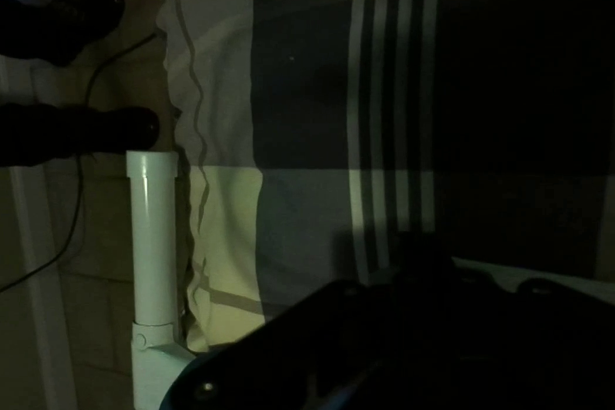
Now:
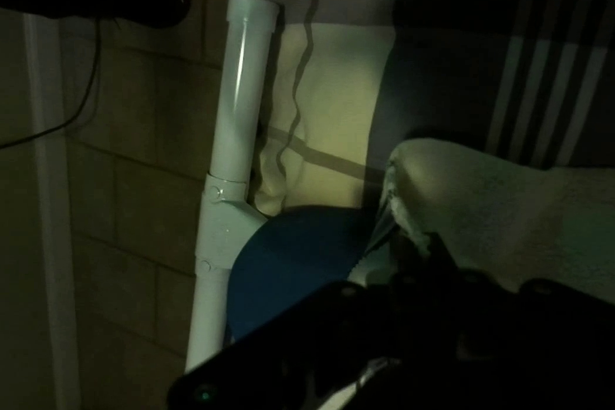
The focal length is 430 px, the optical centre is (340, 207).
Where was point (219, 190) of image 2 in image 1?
[145, 337]
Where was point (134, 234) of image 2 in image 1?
hidden
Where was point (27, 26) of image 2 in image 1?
[13, 174]
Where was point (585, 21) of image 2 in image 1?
[406, 148]
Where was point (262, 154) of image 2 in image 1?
[188, 289]
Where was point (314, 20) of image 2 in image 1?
[205, 163]
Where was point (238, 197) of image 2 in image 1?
[166, 339]
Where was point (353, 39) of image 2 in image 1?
[231, 180]
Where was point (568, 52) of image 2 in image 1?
[401, 177]
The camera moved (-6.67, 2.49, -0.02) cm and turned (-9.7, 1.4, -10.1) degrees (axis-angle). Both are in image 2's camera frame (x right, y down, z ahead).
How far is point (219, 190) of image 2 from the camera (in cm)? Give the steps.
In image 1: (145, 337)
Lens distortion: small
Without the rotation = (145, 337) rotated by (9.7, -1.4, 10.1) degrees = (125, 226)
Disparity in x = 125 - 219 = -94 px
Pixels from centre = 125 - 340 = -215 px
Depth = (focal length * move right - pixels from centre * move ahead) / disparity = (430 * (-6.67) - (-215) * (-0.02)) / (-94) = (-2868.1 - 4.3) / (-94) = -2872.4 / (-94) = 30.6 cm
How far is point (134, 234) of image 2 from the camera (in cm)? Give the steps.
In image 1: hidden, so can't triangulate
Depth ≈ 130.8 cm
